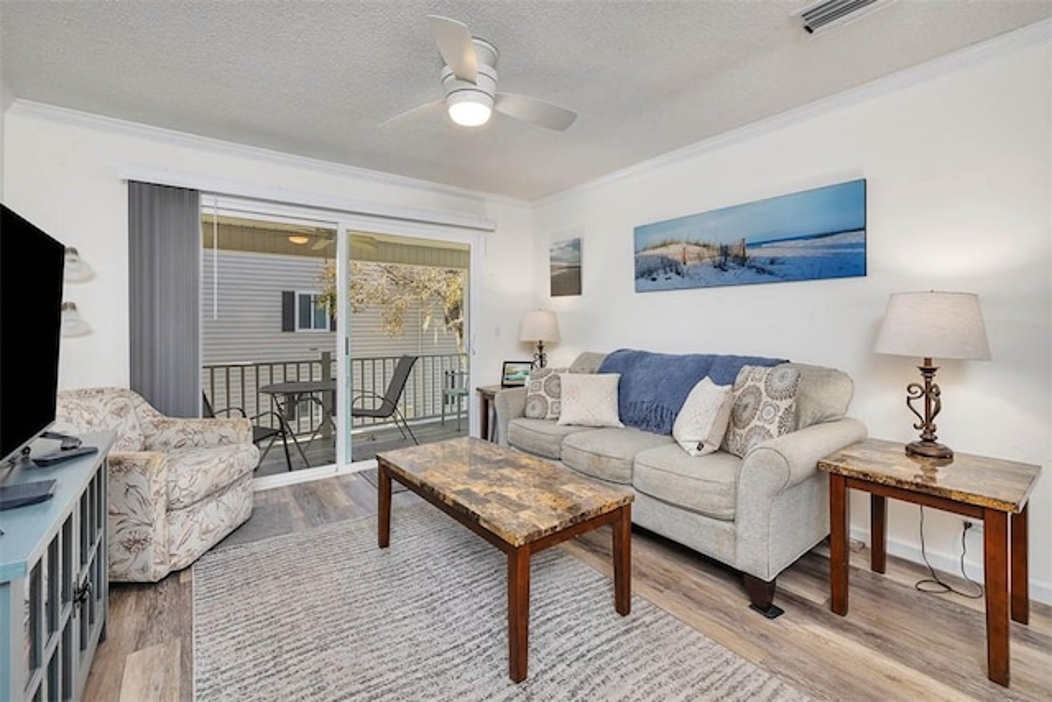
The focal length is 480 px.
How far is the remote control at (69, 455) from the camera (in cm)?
144.2
